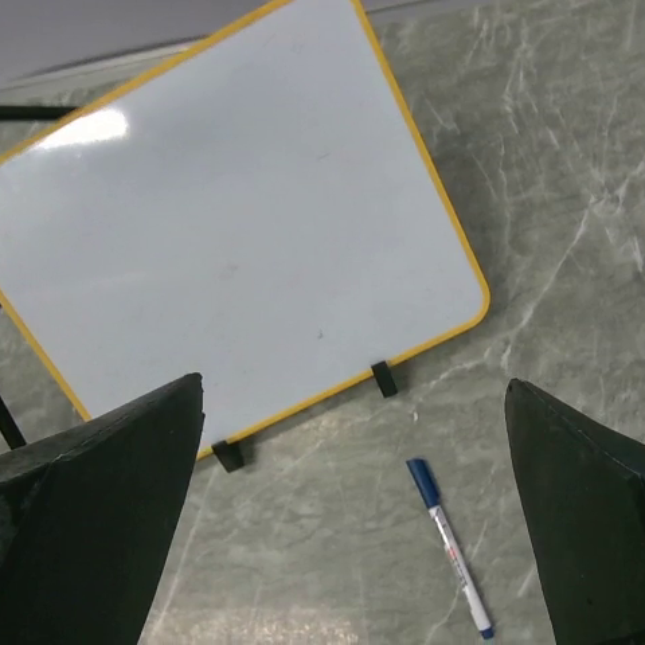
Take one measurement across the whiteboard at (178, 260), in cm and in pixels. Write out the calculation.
Real size ≈ 34.7 cm
Edges: (26, 337), (420, 140)
Size in pixels = √((420 - 26)² + (337 - 140)²) = 441 px
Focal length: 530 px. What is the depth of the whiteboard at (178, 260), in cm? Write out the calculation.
Depth = focal length × real size / size in pixels = 530 × 34.7 / 441 = 41.7 cm
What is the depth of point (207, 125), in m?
0.381
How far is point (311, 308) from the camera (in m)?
0.421
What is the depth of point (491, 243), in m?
0.478
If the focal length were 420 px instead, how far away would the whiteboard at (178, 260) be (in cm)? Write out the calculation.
Depth = focal length × real size / size in pixels = 420 × 34.7 / 441 = 33.0 cm
